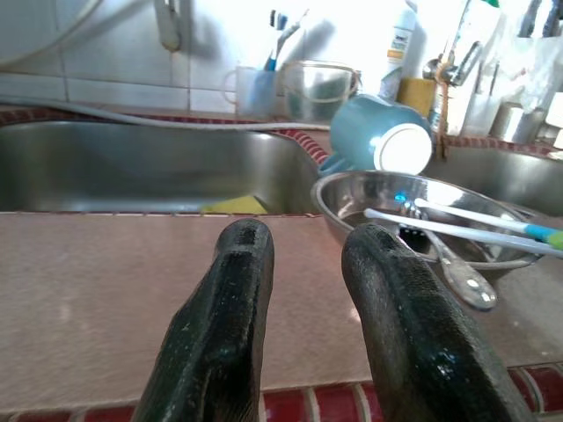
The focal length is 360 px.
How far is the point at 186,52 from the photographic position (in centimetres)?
56.1

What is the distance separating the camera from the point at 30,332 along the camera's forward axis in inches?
5.61

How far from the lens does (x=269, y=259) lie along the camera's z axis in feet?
0.28

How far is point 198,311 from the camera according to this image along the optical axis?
0.06m

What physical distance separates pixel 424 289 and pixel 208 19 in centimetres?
59.3

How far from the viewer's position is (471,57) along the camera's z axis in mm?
585

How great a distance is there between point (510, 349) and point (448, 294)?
0.14m

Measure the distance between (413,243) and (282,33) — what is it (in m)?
0.40

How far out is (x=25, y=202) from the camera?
18.32 inches

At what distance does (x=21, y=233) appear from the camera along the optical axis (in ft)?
0.67

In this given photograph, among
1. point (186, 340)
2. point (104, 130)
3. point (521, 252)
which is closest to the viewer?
point (186, 340)

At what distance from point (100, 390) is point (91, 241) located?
106 mm

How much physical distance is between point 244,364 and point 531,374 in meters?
0.16

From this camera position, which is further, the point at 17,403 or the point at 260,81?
the point at 260,81

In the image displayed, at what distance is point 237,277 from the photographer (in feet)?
0.23

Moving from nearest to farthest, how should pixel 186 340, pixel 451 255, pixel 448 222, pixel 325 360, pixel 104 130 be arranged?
pixel 186 340 < pixel 325 360 < pixel 451 255 < pixel 448 222 < pixel 104 130

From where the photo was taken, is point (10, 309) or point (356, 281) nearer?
point (356, 281)

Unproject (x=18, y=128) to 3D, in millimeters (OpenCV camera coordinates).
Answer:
(-345, -106, 452)

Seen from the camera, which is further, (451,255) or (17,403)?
(451,255)

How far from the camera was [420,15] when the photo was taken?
2.011 ft

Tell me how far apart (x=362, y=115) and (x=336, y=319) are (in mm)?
235

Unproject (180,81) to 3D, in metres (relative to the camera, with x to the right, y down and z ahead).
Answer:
(-0.171, -0.213, 0.577)

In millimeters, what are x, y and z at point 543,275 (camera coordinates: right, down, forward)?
(169, 42, 230)
